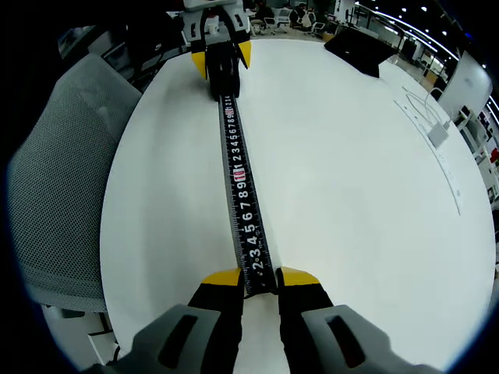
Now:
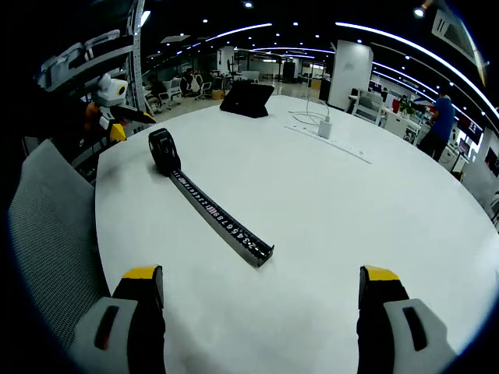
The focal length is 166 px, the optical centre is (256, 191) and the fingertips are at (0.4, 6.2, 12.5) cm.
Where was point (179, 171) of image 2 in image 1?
[233, 99]
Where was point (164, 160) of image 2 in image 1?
[217, 79]
